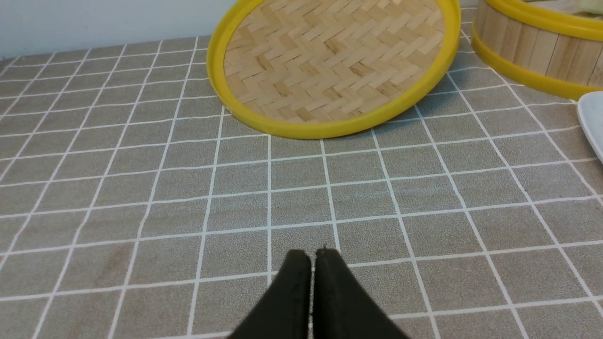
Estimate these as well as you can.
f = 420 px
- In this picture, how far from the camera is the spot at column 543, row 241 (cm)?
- 28.4cm
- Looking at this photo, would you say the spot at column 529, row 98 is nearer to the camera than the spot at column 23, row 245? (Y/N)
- N
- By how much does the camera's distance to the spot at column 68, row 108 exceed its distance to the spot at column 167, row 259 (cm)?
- 15.9cm
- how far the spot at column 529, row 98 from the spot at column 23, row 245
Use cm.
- 44.9cm
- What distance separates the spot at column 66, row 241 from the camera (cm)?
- 31.3cm
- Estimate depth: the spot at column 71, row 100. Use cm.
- 46.6cm
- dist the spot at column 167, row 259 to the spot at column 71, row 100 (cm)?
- 27.3cm
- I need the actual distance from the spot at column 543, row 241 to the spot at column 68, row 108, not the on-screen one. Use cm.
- 45.7cm
